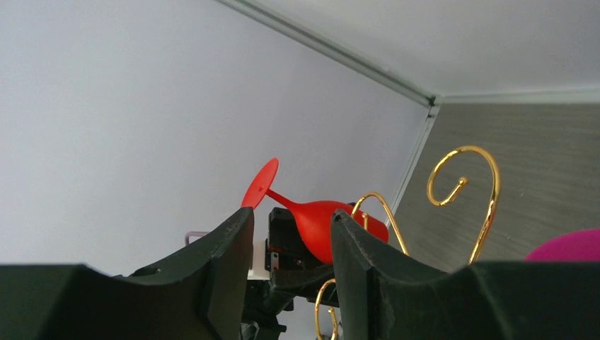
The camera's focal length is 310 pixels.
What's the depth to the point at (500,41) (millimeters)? The depth is 428 mm.
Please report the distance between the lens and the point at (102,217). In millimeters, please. Close to 666 mm.
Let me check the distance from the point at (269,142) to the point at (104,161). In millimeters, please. Roughly 357 mm in a straight line.
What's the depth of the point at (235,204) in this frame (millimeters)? Looks like 739 mm.
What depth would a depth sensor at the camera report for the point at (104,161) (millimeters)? 641 mm from the camera.
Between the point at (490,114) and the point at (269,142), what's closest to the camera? I'd say the point at (490,114).
